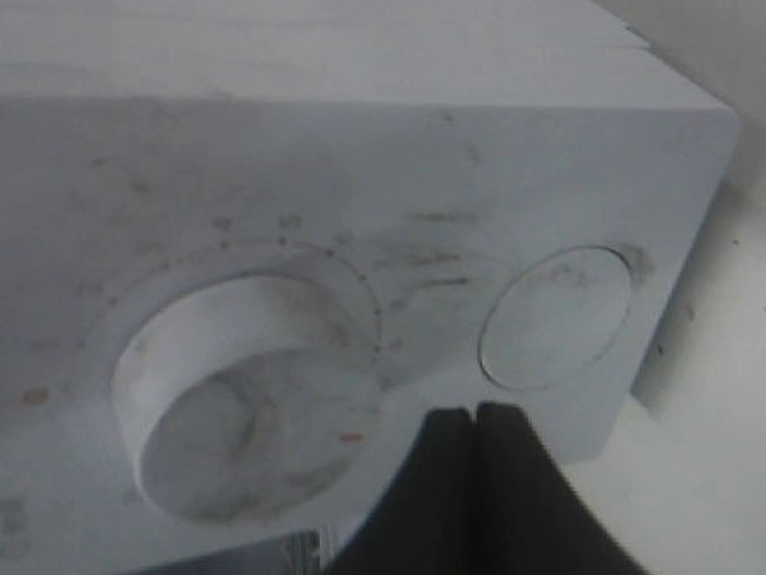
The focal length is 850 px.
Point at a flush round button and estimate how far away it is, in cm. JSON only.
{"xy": [558, 319], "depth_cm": 16.6}
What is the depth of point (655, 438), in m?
0.21
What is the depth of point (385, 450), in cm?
16.4
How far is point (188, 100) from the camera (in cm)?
10.9
